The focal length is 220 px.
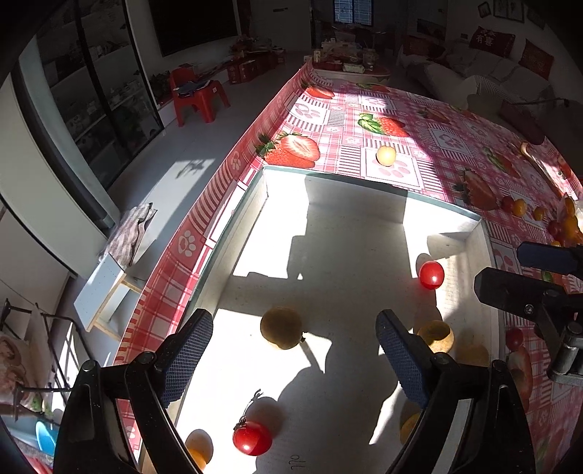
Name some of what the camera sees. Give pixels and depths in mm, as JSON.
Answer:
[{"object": "white tray", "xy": [233, 237], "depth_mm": 160}]

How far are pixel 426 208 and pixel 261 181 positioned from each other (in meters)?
0.144

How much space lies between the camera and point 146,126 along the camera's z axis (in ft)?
4.394

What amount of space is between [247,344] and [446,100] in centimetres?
214.0

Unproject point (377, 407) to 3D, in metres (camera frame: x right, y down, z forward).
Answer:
(0.053, 0.100, 0.109)

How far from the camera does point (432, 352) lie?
2.71 inches

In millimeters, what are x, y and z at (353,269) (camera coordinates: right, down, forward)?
(45, 15, 164)

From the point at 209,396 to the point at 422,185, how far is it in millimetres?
284

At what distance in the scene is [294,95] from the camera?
1.039 feet

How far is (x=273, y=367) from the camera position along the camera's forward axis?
0.421ft

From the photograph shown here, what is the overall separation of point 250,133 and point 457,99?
1791 millimetres

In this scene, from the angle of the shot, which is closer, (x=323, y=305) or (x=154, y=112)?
(x=323, y=305)

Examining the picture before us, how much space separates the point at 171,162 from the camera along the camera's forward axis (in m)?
1.269

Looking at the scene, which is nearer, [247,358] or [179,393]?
[179,393]

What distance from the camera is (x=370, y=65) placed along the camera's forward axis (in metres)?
1.234

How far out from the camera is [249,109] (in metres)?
1.649

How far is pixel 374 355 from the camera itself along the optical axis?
12.9 cm

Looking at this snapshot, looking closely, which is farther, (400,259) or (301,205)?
(301,205)
